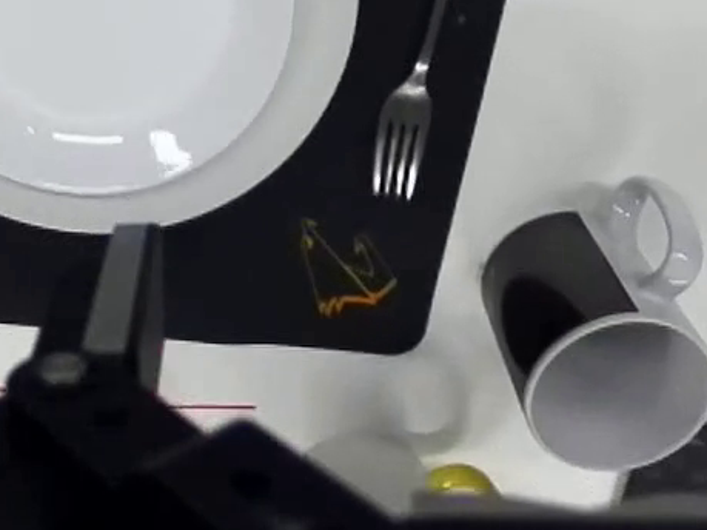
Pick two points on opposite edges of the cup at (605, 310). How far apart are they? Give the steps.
Actual size ≈ 13.3 cm
Opposite edges: (568, 212), (662, 456)
Apparent size = sqrt((662 - 568)^2 + (456 - 212)^2) = 261 px
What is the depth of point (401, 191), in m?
0.580
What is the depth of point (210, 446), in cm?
9.8
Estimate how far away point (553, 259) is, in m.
0.554
